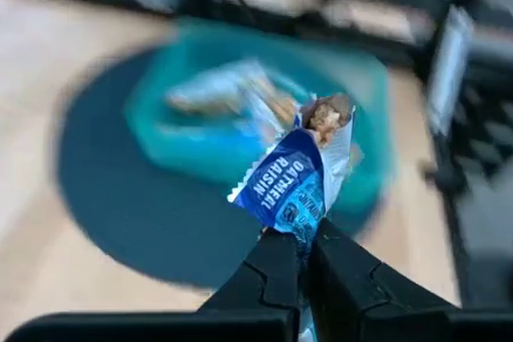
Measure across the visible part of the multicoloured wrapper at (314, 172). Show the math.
True span ≈ 2.4 cm
Edge pixels: (275, 143), (339, 190)
Apparent span = √((339 - 275)² + (190 - 143)²) = 79 px
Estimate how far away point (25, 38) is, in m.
0.495
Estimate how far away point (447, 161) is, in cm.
47.2
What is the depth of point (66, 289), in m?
0.307
